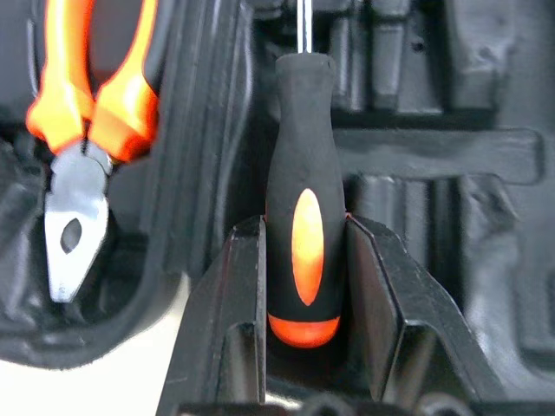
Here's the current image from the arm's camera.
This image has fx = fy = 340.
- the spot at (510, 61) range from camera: 104 mm
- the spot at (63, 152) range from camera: 111 mm
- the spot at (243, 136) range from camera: 108 mm
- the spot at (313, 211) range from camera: 82 mm
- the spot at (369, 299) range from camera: 70 mm
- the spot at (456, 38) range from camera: 102 mm
